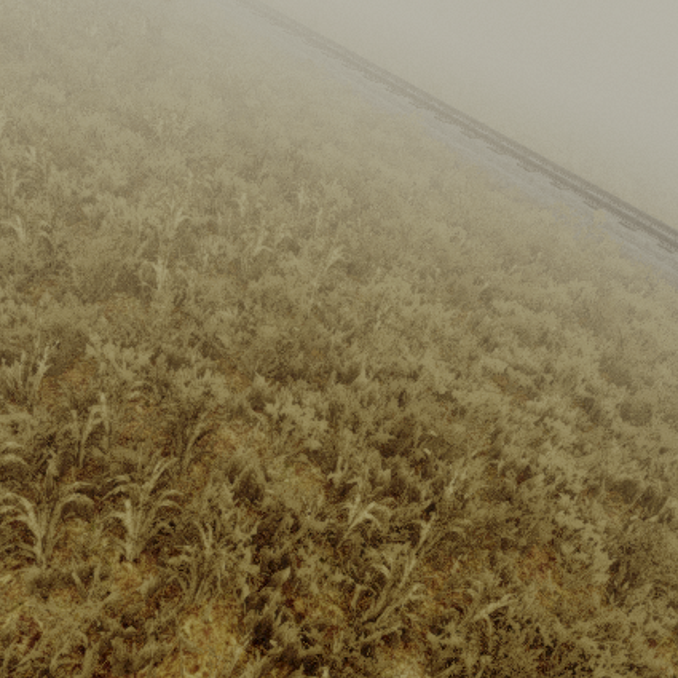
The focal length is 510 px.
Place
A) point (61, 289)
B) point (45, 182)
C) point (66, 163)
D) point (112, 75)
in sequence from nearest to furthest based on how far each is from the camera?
1. point (61, 289)
2. point (45, 182)
3. point (66, 163)
4. point (112, 75)

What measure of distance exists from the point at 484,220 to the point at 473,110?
15.3 m

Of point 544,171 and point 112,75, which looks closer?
point 112,75

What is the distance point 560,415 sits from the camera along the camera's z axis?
5.39 m

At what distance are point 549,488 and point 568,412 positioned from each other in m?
1.29

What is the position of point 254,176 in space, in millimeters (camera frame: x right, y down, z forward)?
(-1264, -2478, 7806)

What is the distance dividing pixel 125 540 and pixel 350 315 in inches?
134

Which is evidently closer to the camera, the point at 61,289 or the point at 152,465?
the point at 152,465

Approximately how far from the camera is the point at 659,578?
4135mm

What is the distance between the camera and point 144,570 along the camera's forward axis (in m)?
3.33

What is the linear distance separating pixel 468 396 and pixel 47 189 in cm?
504

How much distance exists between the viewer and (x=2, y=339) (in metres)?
4.22

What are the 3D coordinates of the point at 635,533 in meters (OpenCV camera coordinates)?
(2.68, 1.75, 4.48)

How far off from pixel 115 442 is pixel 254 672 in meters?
1.87

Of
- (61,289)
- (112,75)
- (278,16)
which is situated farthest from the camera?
(278,16)

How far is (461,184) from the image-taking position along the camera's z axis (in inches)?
438

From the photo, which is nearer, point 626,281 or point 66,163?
point 66,163

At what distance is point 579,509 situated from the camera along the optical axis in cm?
488

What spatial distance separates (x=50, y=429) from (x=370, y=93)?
15610 millimetres

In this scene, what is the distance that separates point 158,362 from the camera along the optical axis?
14.0 feet
